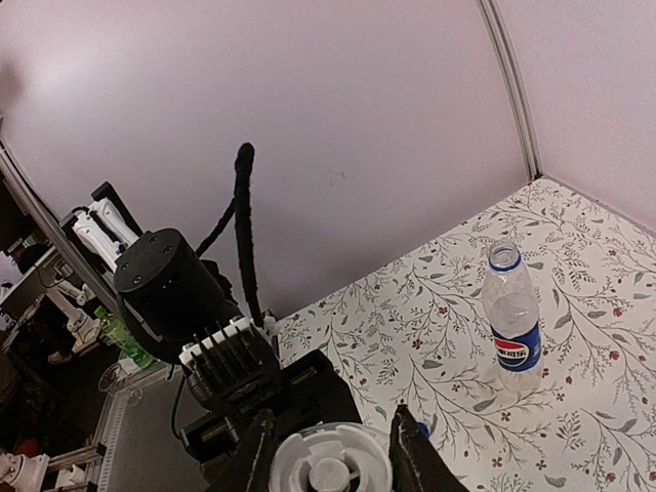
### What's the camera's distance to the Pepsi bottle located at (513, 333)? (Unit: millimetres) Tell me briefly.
310 mm, roughly.

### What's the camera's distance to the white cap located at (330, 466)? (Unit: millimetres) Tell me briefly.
79 mm, roughly.

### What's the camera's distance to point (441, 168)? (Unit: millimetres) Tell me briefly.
720 mm, roughly.

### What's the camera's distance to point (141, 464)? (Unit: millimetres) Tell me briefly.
551 mm, roughly.

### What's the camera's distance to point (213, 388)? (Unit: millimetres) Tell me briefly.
113 mm, roughly.

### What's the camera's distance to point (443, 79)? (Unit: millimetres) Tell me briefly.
632 mm, roughly.

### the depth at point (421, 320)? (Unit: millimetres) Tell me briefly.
I'd say 569 mm.

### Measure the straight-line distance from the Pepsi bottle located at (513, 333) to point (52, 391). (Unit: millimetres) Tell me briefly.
~3599 mm

